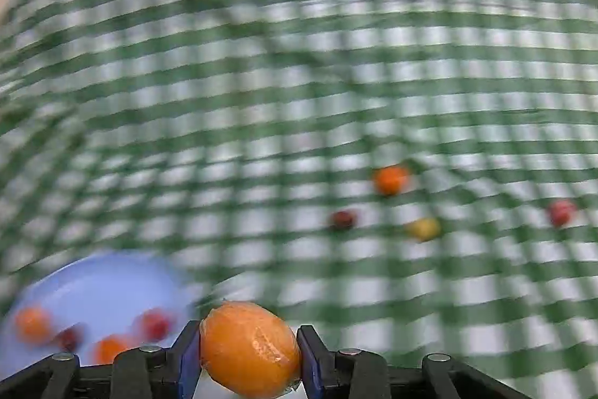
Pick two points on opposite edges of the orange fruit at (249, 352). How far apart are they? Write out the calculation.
True size ≈ 2.9 cm
Endpoints: (228, 389), (272, 313)
Apparent size = √((272 - 228)² + (389 - 313)²) = 88 px
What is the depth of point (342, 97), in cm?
56.7
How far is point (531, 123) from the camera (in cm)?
48.0
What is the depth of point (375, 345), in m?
0.304
